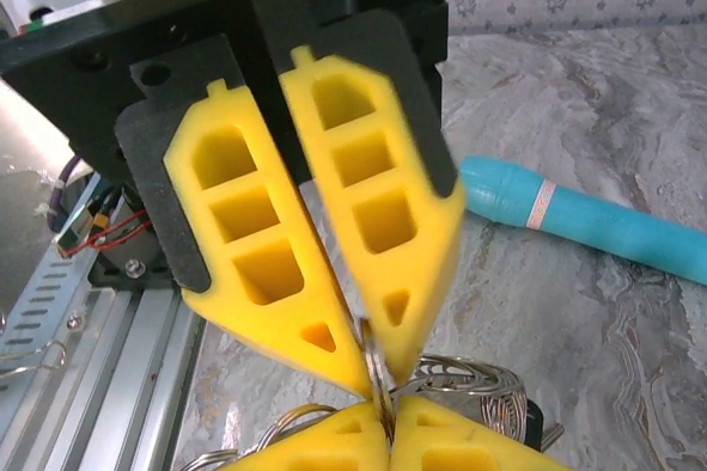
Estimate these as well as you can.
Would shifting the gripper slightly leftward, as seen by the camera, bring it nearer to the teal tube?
no

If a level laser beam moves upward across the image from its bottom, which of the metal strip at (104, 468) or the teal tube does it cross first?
the metal strip

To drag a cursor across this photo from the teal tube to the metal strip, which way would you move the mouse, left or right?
left

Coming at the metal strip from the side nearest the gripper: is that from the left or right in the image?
right

